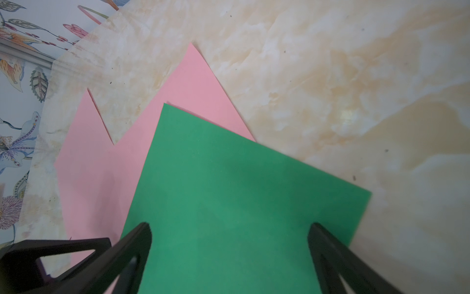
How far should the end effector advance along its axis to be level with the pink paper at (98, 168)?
The fingertips would draw level with the pink paper at (98, 168) after a forward move of 0.142 m.
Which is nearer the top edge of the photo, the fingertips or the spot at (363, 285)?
The fingertips are closer to the top edge than the spot at (363, 285).
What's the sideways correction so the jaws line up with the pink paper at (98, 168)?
The arm's lateral step to align the jaws with the pink paper at (98, 168) is 0.201 m to the left.
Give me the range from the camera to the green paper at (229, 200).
The picture puts the green paper at (229, 200) at a depth of 0.126 m.
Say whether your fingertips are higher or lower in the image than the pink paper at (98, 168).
In the image, the fingertips appear lower than the pink paper at (98, 168).
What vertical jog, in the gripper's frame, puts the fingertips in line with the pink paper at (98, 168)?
The up/down move of the end effector in its own frame that lines it up with the pink paper at (98, 168) is 0.059 m down.
